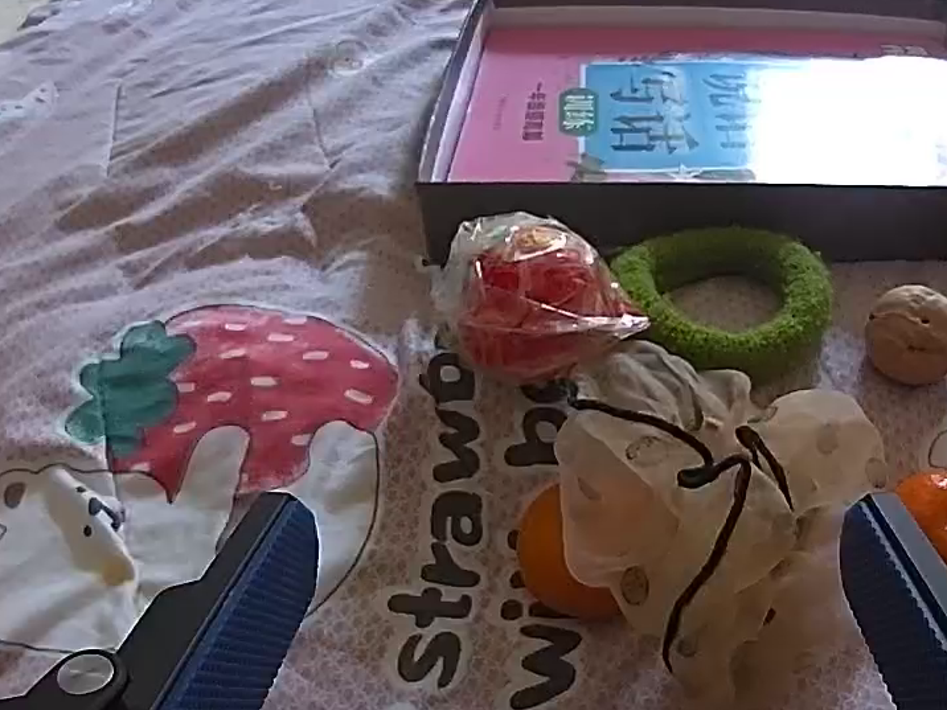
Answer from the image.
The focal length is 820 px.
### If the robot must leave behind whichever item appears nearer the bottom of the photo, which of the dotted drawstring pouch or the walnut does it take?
the walnut

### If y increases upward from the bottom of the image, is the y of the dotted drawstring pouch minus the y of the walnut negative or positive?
negative

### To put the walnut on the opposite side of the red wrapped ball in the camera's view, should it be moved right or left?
left

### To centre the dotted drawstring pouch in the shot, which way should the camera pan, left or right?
right

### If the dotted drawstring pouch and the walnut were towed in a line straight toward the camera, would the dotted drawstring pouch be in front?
yes

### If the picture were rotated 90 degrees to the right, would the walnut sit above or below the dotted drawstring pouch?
below

